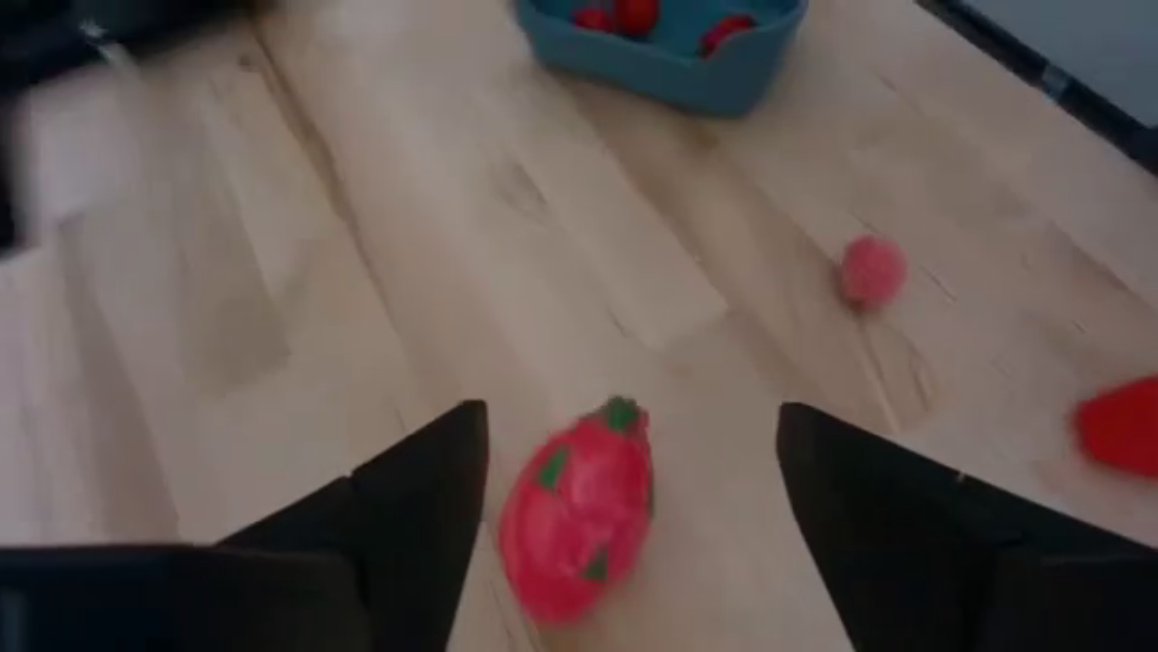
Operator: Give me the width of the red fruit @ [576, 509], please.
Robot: Roughly 0.062 meters
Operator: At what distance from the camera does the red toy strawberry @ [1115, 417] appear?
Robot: Roughly 0.208 meters
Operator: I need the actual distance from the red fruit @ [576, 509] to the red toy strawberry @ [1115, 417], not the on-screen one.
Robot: Roughly 0.197 meters
